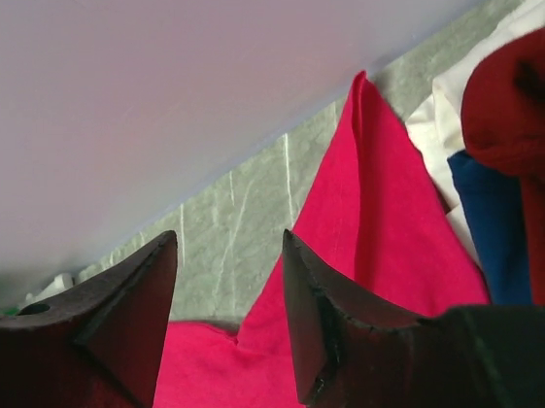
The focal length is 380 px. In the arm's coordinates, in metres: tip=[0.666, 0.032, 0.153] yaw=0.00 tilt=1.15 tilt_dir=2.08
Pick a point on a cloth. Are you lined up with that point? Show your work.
Cloth: pixel (371, 219)
Going straight down, the gripper lands at: (382, 229)
Gap right in the picture ≈ -0.008 m
Gap up in the picture ≈ 0.007 m
Picture right, in the arm's axes = (cos(yaw), sin(yaw)) = (cos(0.00), sin(0.00)) = (1.000, 0.000)
Picture up, in the arm's axes = (-sin(yaw), cos(yaw)) = (0.000, 1.000)
Move = gap right × picture right + gap up × picture up = -0.008 × (1.000, 0.000) + 0.007 × (0.000, 1.000) = (-0.008, 0.007) m
Goal = tip + move = (0.666, 0.032) + (-0.008, 0.007) = (0.658, 0.039) m
Distance to move = √((-0.008)² + 0.007²) = 0.011 m
Lined up (within 0.02 m)? 0.011 < 0.02, so yes
